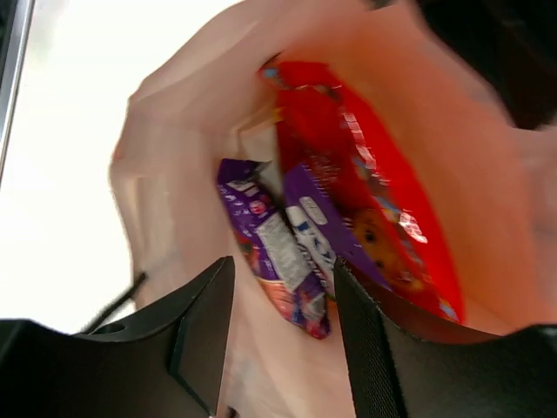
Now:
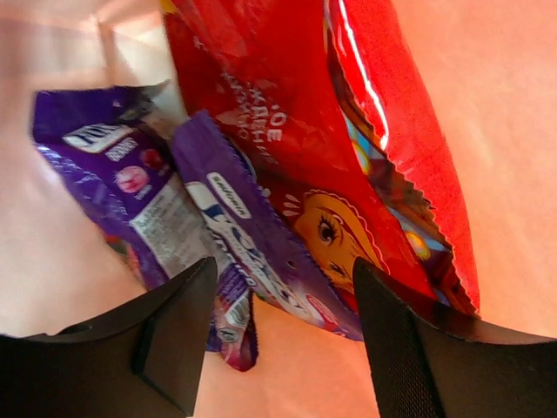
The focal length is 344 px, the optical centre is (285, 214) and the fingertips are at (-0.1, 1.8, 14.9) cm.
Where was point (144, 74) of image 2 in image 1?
[257, 157]
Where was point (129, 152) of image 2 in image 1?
[256, 193]
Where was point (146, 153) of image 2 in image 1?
[263, 196]
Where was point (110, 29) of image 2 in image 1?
[244, 131]
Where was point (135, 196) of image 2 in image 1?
[258, 216]
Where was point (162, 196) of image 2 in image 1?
[272, 219]
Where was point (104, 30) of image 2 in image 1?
[240, 132]
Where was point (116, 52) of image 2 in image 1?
[242, 145]
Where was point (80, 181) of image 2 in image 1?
[233, 205]
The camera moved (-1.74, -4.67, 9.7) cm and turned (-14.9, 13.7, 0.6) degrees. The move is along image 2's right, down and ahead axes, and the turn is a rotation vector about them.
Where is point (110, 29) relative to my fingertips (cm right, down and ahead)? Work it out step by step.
Match in image 1: (244, 131)
Lens distortion: small
Without the rotation = (244, 131) rotated by (14.9, -13.7, -0.6) degrees = (145, 19)
Parallax in x = 145 − 110 = 35 px
Pixels from centre = 145 − 285 = -140 px
Depth = (focal length × move right − pixels from centre × move ahead) / parallax = (344 × (-1.74) − (-140) × 9.7) / 35 = (-598.56 − (-1358)) / 35 = 759.44 / 35 = 21.7 cm
Right of the camera ≈ -11.2 cm
Down from the camera ≈ -11.9 cm
From the fingertips = (right, down, depth) − fingertips = (-11.2, -11.9, 21.7) − (-0.1, 1.8, 14.9) = (-11.1, -13.7, 6.8) cm
Would closing now pinch that exact spot? no
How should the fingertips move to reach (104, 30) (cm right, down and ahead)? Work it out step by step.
Match in image 1: (240, 132)
Lens distortion: too large to triangulate
Depth by eye ≈ 22.3 cm
Right of the camera ≈ -12.0 cm
Down from the camera ≈ -12.2 cm
From the fingertips = (right, down, depth) − fingertips = (-12.0, -12.2, 22.3) − (-0.1, 1.8, 14.9) = (-11.9, -14.0, 7.4) cm
Would closing now pinch that exact spot? no
